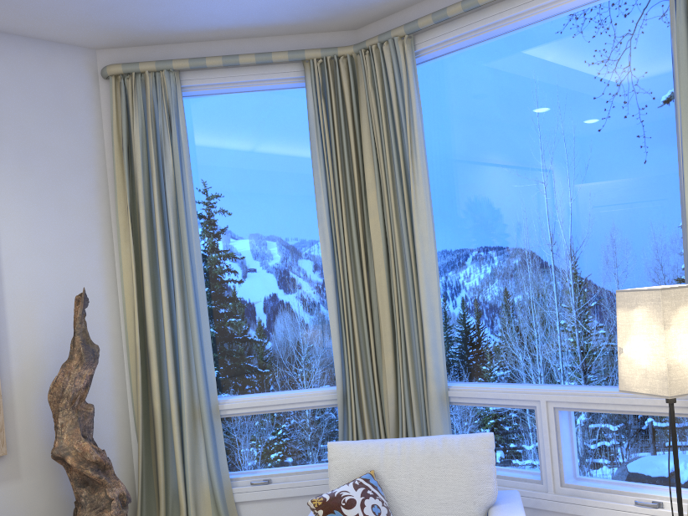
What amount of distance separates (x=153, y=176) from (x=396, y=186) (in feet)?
3.62

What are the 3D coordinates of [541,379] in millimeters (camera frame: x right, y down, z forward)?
(804, 495, 3001)

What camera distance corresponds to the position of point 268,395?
3476mm

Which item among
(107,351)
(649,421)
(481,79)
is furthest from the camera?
(107,351)

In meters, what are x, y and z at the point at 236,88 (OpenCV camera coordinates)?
(-0.51, -0.80, 3.55)

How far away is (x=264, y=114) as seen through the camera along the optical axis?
3.59 metres

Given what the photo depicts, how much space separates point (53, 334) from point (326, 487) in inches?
55.6

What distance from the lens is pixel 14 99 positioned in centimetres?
320

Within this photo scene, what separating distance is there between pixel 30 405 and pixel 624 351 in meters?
2.37

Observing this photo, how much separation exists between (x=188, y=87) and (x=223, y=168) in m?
0.40

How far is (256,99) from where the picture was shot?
3.59 m

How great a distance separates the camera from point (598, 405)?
9.06 ft

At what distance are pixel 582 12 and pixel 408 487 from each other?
189cm

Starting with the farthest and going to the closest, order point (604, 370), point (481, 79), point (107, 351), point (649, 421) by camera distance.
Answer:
point (107, 351) > point (481, 79) > point (604, 370) > point (649, 421)

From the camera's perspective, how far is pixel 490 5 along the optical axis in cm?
304

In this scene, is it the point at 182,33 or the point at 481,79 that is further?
the point at 182,33

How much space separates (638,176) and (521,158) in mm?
489

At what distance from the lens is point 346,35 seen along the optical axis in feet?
11.7

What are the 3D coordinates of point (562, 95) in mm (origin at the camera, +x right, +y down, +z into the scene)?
(846, -628, 2913)

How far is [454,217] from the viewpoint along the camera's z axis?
328 cm

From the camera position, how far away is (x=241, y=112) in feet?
11.8

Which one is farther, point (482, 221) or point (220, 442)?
point (220, 442)

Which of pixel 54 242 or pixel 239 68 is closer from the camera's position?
pixel 54 242
